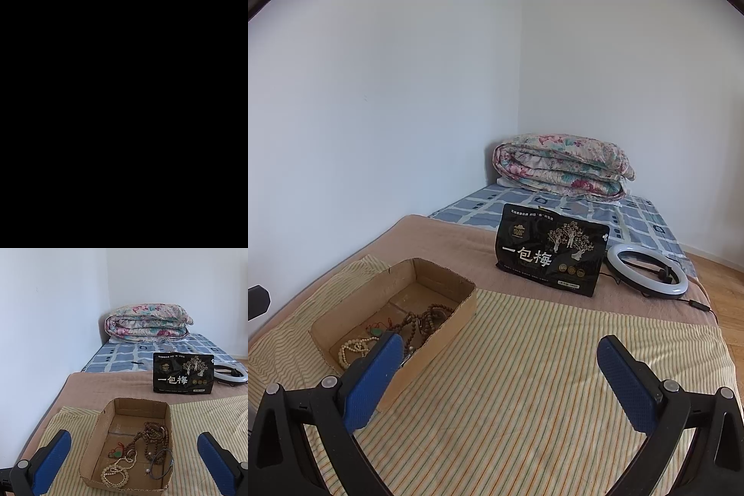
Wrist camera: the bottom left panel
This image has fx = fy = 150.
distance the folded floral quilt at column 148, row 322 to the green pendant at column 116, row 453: 110 cm
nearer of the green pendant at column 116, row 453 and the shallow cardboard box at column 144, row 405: the green pendant
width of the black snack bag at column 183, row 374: 15 cm
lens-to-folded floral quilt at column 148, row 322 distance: 118 cm
